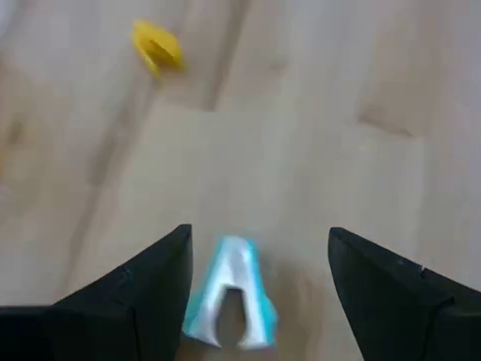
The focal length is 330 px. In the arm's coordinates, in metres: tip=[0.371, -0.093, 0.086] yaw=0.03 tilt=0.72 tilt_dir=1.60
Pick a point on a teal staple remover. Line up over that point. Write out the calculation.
Teal staple remover: pixel (232, 265)
Going straight down, the gripper lands at: (251, 269)
Error right in the image: about -0.010 m
Error up in the image: about 0.003 m
Image right, in the arm's axes = (cos(yaw), sin(yaw)) = (cos(0.03), sin(0.03)) = (1.000, 0.030)
Image up, in the arm's axes = (-sin(yaw), cos(yaw)) = (-0.030, 1.000)
Move = error right * image right + error up * image up = -0.010 * (1.000, 0.030) + 0.003 * (-0.030, 1.000) = (-0.010, 0.003) m
Goal = tip + move = (0.371, -0.093) + (-0.010, 0.003) = (0.361, -0.090) m
Distance to move = sqrt((-0.010)^2 + 0.003^2) = 0.010 m
Lined up to begin with (within 0.02 m)? 0.010 < 0.02, so yes
